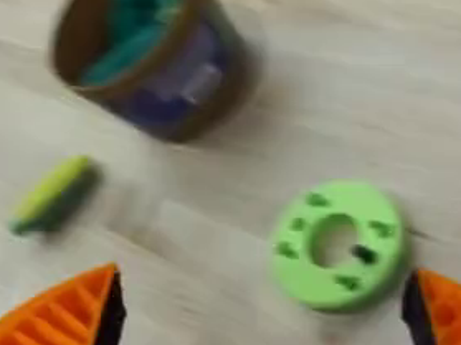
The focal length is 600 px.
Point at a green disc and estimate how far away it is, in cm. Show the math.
Location: (339, 288)
Edges: (273, 245), (405, 245)
Span in pixels = 405 − 273 = 132 px
Physical span ≈ 8.8 cm
Distance from the camera = focal length × physical span ÷ span in pixels = 600 × 8.8 ÷ 132 = 40.0 cm
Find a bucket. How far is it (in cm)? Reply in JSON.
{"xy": [174, 91], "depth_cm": 45.5}
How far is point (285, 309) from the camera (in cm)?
41.0
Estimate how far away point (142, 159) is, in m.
0.529
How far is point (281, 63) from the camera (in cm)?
49.0
